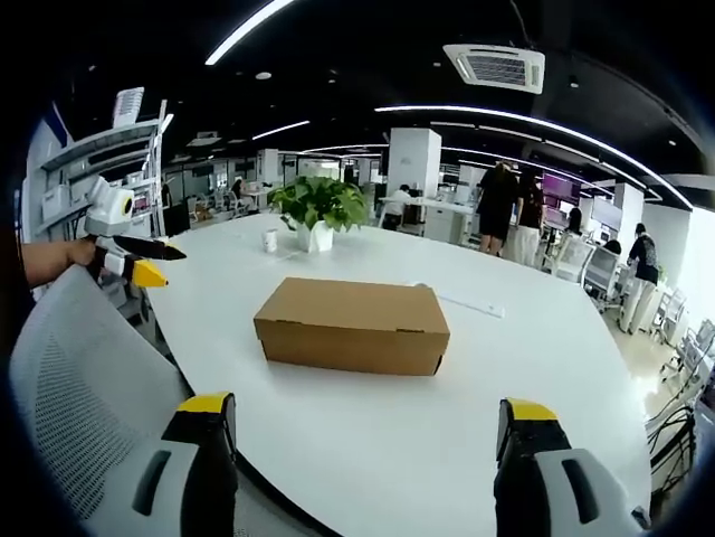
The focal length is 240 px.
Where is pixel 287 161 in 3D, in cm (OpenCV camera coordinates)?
(-210.2, -339.3, 546.6)

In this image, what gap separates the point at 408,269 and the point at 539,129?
529.6cm

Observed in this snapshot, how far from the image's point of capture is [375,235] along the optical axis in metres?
1.201

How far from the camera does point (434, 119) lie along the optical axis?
426.9cm

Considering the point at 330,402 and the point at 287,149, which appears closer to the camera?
the point at 330,402

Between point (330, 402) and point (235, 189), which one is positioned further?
point (235, 189)

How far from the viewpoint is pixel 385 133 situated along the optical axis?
511.1 cm

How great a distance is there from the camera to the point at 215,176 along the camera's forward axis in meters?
5.084

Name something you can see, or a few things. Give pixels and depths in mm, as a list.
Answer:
- table (503, 369): 368 mm

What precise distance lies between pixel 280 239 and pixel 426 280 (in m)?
0.716

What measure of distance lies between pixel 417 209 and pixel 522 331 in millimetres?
4414

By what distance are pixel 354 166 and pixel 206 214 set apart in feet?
12.837

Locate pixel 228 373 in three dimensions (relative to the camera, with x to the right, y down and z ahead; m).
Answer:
(-0.230, 0.143, 0.329)

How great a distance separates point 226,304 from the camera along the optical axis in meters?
0.519

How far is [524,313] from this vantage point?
0.552 m

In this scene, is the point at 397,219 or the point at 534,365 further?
the point at 397,219

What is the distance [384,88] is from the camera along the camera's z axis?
9.637ft

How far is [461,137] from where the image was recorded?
5.058 meters
